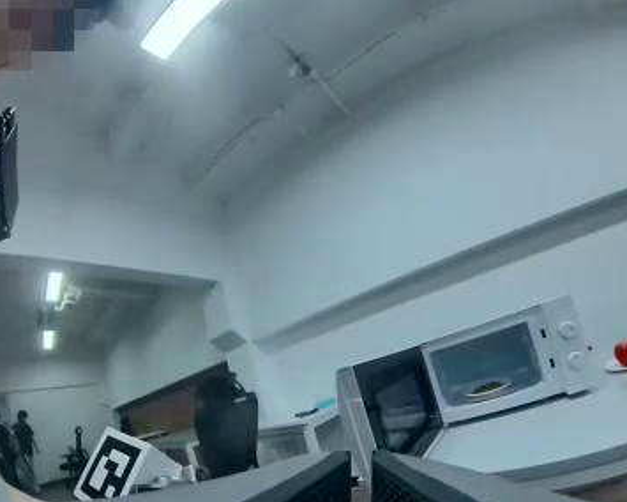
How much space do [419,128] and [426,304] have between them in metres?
1.337

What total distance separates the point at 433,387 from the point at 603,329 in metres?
1.461

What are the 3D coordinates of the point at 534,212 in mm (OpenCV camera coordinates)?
(1311, -310, 1340)

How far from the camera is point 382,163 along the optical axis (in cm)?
205.0

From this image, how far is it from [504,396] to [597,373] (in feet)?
1.049

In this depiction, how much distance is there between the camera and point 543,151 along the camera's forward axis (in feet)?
4.540

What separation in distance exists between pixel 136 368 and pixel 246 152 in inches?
151.25

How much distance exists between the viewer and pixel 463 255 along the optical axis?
159.1 cm

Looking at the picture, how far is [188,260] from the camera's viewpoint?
8.007 ft

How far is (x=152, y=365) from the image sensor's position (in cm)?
358.3

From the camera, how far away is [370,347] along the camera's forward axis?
1880 millimetres

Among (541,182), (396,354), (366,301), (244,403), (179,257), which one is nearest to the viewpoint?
(396,354)

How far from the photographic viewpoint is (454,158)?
1725 millimetres

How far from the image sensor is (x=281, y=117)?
2.411 meters

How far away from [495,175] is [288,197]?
1711 millimetres

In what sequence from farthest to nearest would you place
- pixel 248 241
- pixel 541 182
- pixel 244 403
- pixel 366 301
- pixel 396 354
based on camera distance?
1. pixel 248 241
2. pixel 366 301
3. pixel 541 182
4. pixel 244 403
5. pixel 396 354

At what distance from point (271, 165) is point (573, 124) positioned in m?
2.575

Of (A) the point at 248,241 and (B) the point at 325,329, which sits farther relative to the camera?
(A) the point at 248,241

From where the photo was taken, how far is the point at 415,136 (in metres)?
1.943

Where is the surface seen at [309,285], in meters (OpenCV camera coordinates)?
(-0.033, 0.276, 2.193)

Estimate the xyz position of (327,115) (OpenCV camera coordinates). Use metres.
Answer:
(0.101, -1.248, 2.472)

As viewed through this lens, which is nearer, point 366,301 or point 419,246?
point 419,246

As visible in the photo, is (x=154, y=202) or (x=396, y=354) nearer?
(x=396, y=354)
